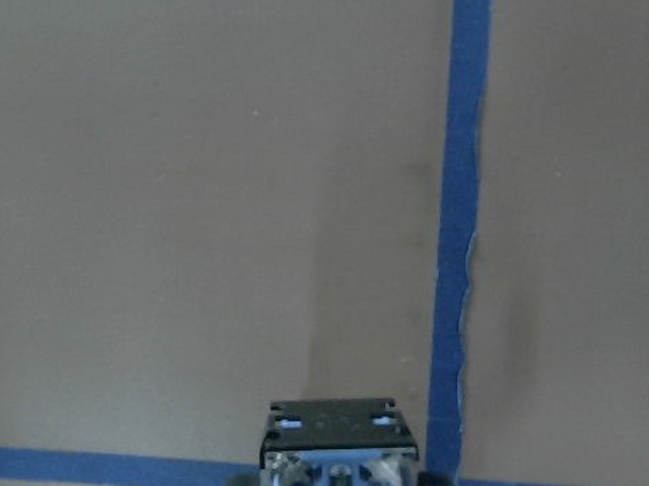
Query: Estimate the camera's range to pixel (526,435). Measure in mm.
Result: 181 mm
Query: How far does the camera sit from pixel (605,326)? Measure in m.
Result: 0.179 m
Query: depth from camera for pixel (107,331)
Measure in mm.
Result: 187 mm
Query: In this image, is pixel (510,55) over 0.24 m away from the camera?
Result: No
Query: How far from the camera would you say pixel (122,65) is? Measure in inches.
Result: 7.2 in
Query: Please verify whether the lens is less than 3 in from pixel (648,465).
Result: No
